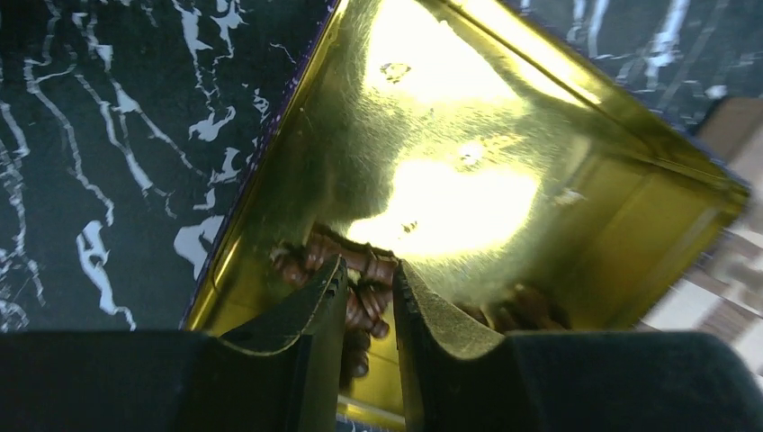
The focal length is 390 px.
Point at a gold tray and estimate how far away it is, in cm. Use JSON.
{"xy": [464, 148], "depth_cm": 17.9}
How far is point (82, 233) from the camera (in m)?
0.184
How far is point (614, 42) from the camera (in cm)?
17.0
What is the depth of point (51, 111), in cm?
16.2
